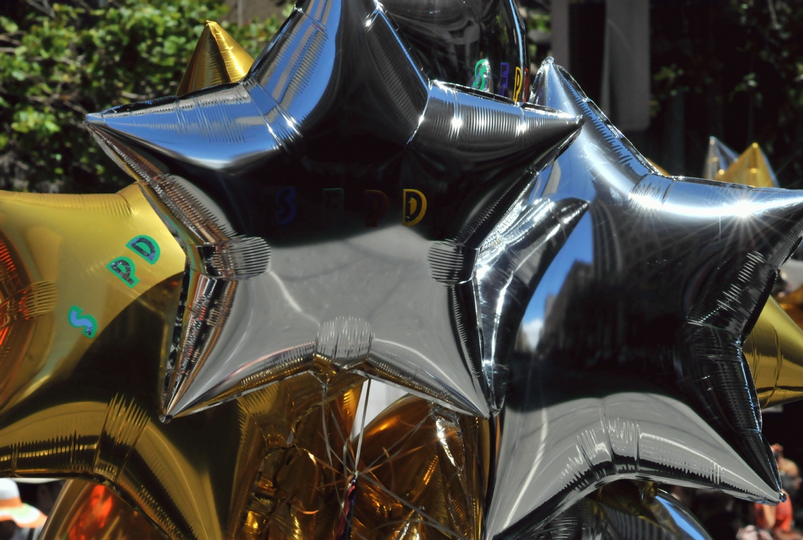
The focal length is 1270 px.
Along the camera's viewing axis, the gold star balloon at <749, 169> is 7.6 feet out.
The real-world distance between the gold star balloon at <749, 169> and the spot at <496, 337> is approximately 3.8 feet.
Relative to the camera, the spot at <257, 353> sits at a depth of 4.0 feet.
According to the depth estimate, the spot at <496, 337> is 4.3 feet from the camera.
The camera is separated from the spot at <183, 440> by 4.4 feet.
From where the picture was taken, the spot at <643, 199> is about 4.4 feet away.
